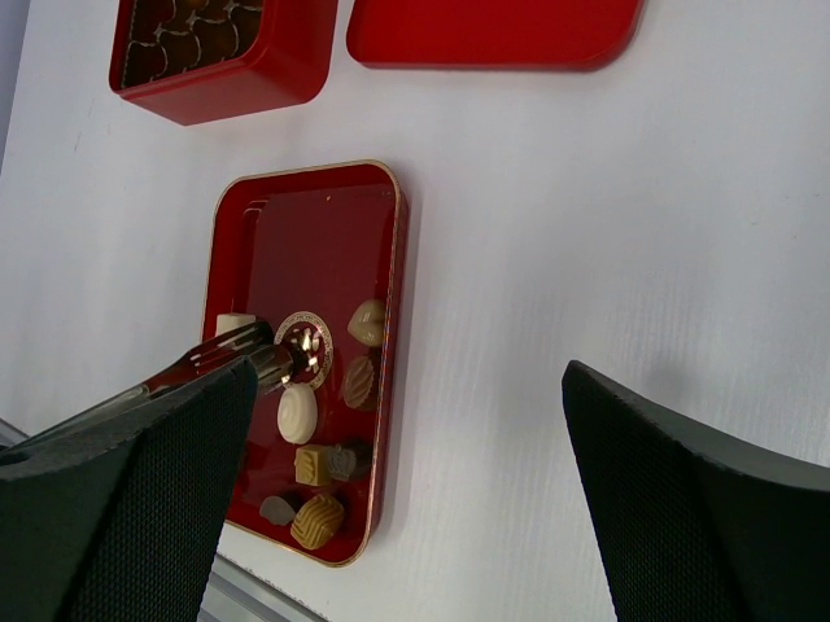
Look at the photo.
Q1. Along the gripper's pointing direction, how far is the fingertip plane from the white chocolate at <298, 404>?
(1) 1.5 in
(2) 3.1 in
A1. 2

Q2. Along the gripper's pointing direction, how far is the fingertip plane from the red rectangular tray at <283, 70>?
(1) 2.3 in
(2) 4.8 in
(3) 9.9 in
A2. 3

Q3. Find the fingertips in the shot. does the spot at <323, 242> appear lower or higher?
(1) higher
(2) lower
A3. 1

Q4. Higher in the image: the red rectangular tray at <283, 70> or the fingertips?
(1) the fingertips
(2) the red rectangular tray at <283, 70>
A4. 2

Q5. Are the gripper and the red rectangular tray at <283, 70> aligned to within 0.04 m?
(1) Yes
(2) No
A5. 2

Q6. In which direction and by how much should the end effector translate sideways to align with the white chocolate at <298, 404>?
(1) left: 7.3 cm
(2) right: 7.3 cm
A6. 1

